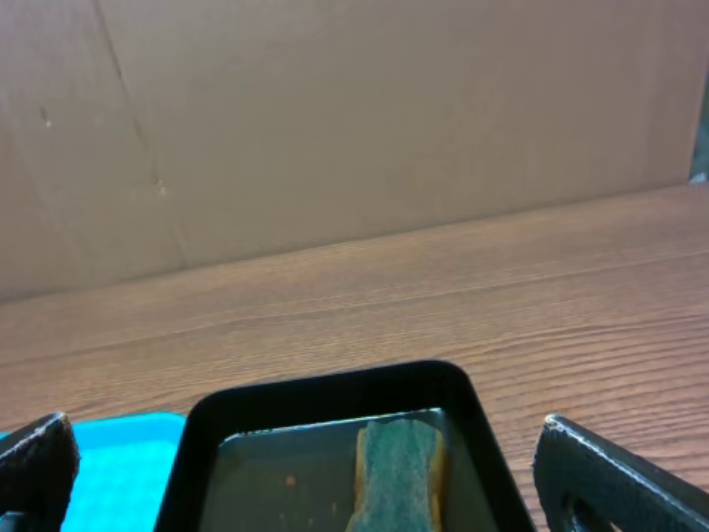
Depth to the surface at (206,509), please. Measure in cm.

29.1 centimeters

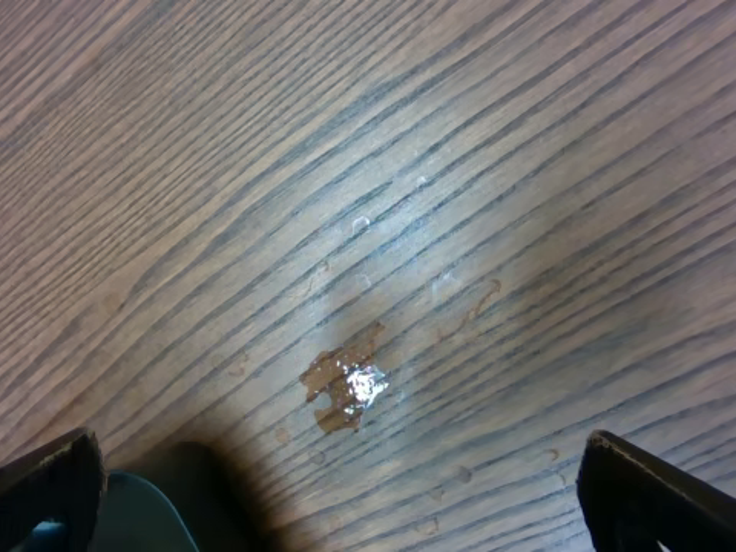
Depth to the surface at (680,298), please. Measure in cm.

16.7 centimeters

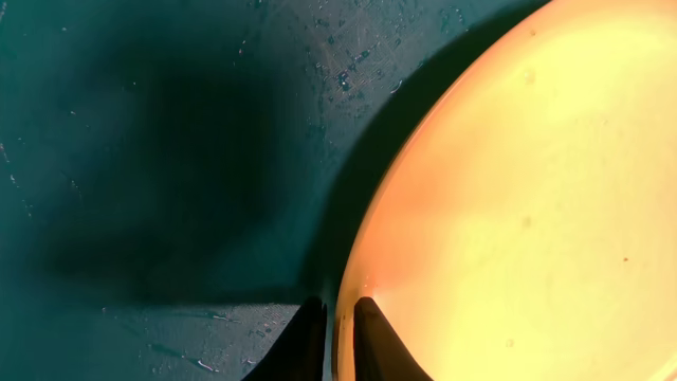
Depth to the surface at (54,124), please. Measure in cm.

7.7 centimeters

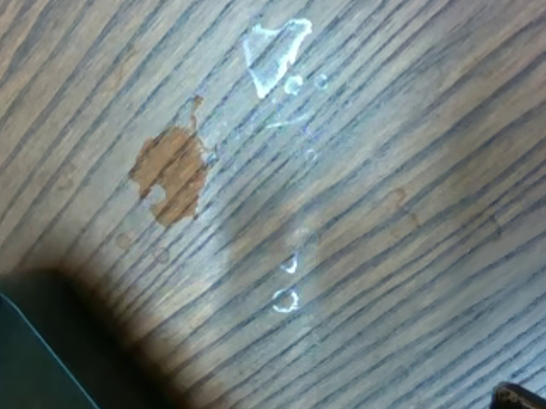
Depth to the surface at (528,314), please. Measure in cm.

18.8 centimeters

